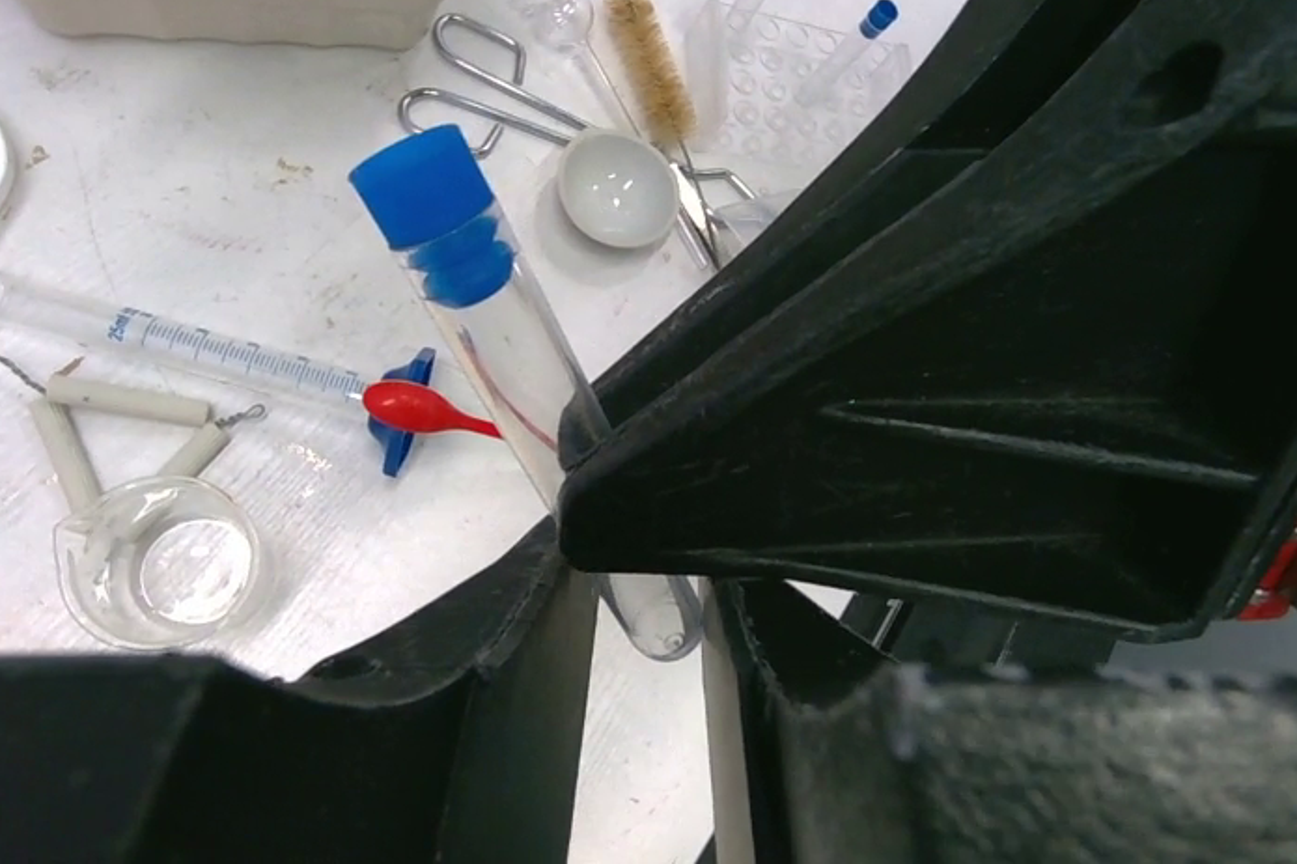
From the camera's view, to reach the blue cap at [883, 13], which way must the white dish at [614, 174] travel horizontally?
right
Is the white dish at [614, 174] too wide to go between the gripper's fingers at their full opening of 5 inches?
no
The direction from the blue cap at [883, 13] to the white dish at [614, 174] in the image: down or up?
down
